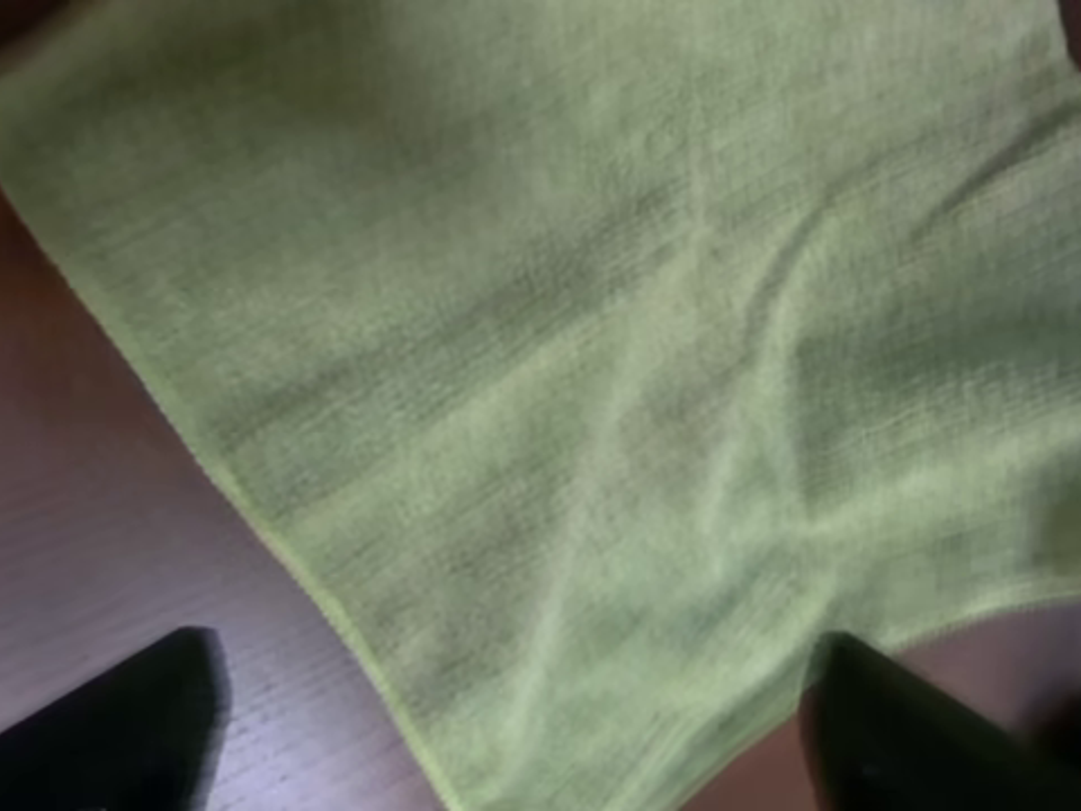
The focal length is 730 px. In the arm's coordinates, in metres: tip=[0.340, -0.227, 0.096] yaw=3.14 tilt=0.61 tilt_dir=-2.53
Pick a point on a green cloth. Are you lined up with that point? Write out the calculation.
Green cloth: at (654, 314)
Spot straight below the gripper: (300, 493)
Error right in the image ~ 0.111 m
Error up in the image ~ 0.046 m
Image right, in the arm's axes = (cos(yaw), sin(yaw)) = (cos(3.14), sin(3.14)) = (-1.000, 0.002)
Image up, in the arm's axes = (-sin(yaw), cos(yaw)) = (-0.002, -1.000)
Move = error right * image right + error up * image up = 0.111 * (-1.000, 0.002) + 0.046 * (-0.002, -1.000) = (-0.111, -0.046) m
Goal = tip + move = (0.340, -0.227) + (-0.111, -0.046) = (0.229, -0.273) m
Distance to move = sqrt((-0.111)**2 + (-0.046)**2) = 0.120 m
Lined up (within 0.02 m)? 0.120 >= 0.02, so no
